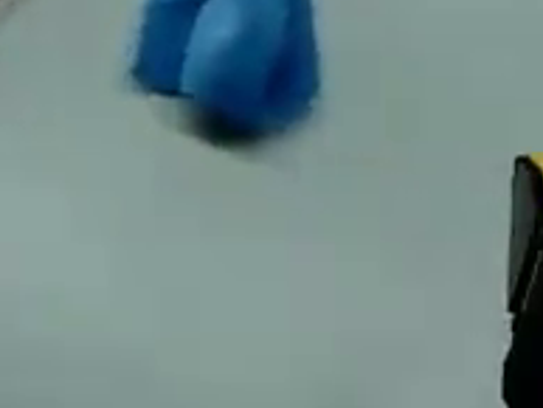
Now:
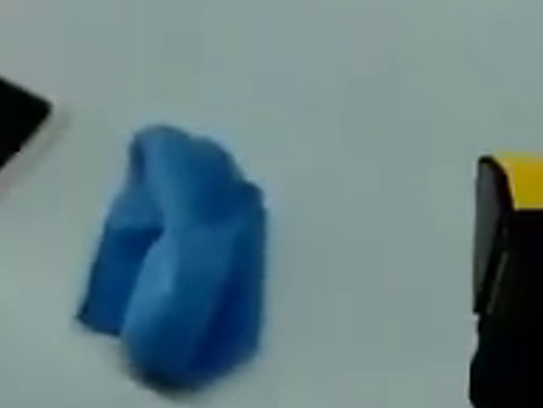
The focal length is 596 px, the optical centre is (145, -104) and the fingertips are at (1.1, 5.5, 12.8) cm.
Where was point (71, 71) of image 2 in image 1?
out of view
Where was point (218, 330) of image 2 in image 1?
[279, 79]
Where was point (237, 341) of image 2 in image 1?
[295, 97]
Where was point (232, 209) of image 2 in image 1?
out of view
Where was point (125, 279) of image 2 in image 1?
[178, 37]
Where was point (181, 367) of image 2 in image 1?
[250, 105]
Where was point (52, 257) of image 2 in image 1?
[96, 29]
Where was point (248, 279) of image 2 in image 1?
[301, 43]
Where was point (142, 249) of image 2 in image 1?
[192, 10]
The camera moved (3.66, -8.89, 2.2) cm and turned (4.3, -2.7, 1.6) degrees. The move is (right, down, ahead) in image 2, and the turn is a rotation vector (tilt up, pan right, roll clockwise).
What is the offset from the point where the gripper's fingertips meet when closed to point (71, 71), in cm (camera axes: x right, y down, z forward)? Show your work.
Match in image 1: out of view, so can't triangulate
Depth by eye ≈ 36.1 cm
Right of the camera ≈ -4.7 cm
Down from the camera ≈ 11.0 cm
Offset = (right, down, depth) - fingertips = (-4.7, 11.0, 36.1) - (1.1, 5.5, 12.8) = (-5.8, 5.5, 23.3) cm
Would closing now pinch that exact spot? no
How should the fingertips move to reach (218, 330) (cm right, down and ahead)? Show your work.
Match in image 1: (279, 79)
Lens distortion: too large to triangulate
Depth by eye ≈ 18.8 cm
Right of the camera ≈ 2.8 cm
Down from the camera ≈ 17.1 cm
Offset = (right, down, depth) - fingertips = (2.8, 17.1, 18.8) - (1.1, 5.5, 12.8) = (1.7, 11.6, 6.0) cm
Would closing now pinch that exact spot? no
